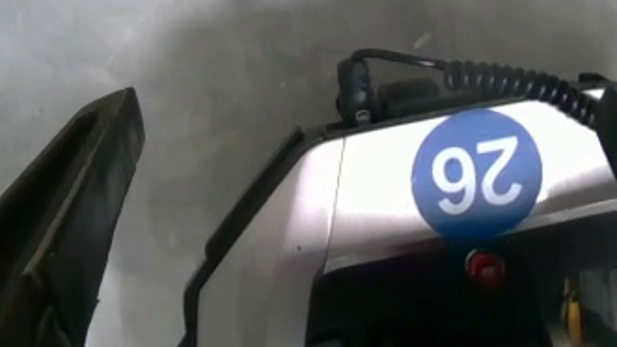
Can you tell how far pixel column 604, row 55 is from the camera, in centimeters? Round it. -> approximately 67cm
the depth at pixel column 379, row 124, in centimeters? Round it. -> approximately 43cm
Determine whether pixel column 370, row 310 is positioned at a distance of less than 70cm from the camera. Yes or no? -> yes
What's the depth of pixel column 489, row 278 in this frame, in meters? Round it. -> approximately 0.45m
